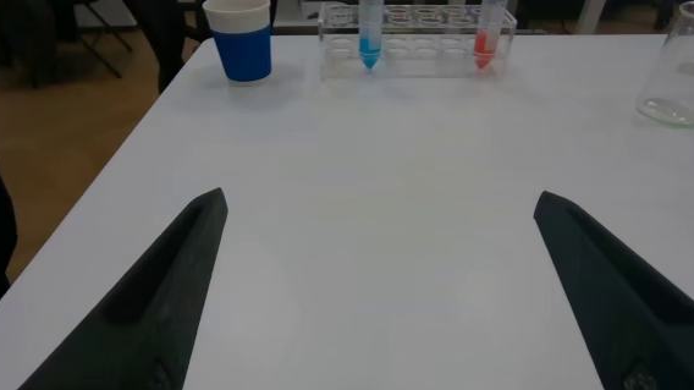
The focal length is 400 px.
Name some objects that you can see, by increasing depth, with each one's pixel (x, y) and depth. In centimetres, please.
blue and white cup: [240, 29], 44.6 cm
tube with blue liquid: [372, 26], 46.8 cm
tube with red liquid: [491, 23], 47.0 cm
clear test tube rack: [418, 40], 51.2 cm

